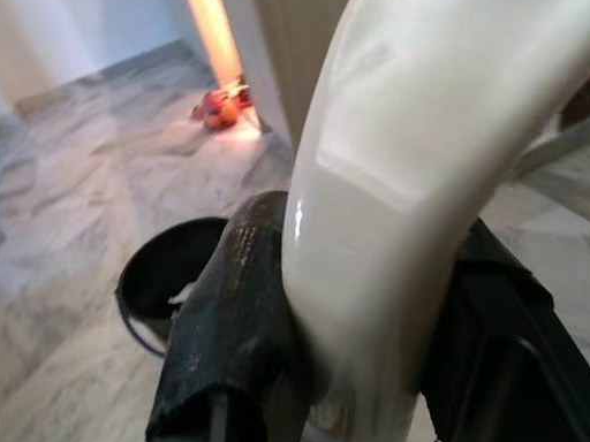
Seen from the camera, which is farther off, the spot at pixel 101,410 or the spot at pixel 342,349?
the spot at pixel 101,410
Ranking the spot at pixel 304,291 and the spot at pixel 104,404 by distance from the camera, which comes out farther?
the spot at pixel 104,404
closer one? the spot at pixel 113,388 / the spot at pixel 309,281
the spot at pixel 309,281
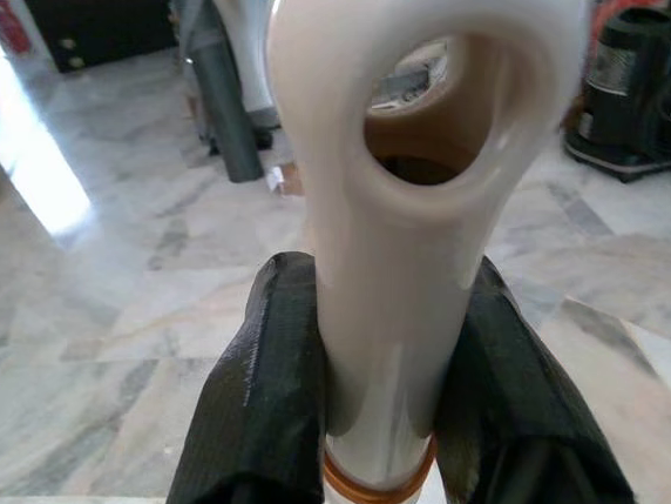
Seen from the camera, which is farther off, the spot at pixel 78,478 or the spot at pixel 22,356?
the spot at pixel 22,356
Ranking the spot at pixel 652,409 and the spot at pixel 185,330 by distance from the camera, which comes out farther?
the spot at pixel 185,330
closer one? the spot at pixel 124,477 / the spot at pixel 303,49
the spot at pixel 303,49
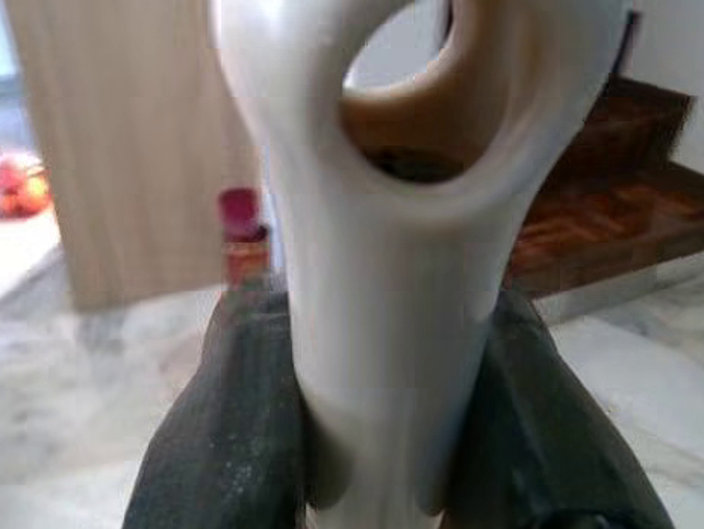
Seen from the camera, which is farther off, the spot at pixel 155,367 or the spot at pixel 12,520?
the spot at pixel 155,367
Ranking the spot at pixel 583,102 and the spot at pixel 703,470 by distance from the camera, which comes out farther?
the spot at pixel 703,470
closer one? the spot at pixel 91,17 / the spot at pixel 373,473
the spot at pixel 373,473
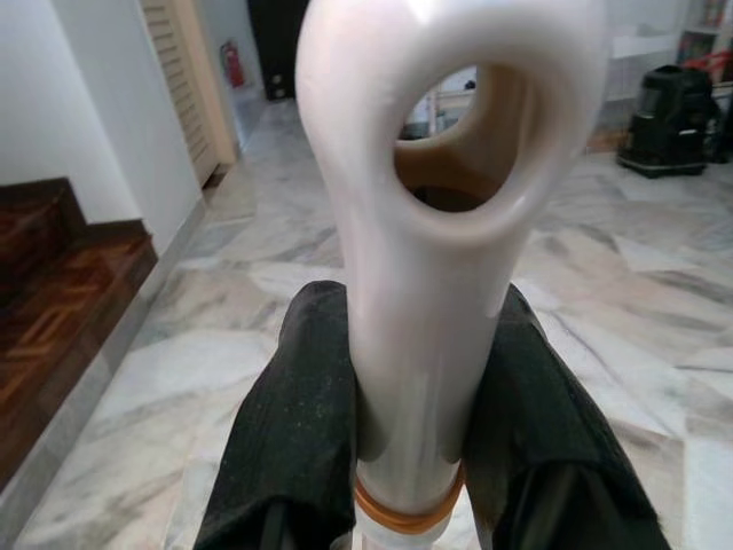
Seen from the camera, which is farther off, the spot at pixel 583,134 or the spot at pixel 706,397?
the spot at pixel 706,397
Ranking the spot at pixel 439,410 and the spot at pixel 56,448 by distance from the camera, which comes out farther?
the spot at pixel 56,448
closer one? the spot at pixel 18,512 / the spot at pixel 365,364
the spot at pixel 365,364
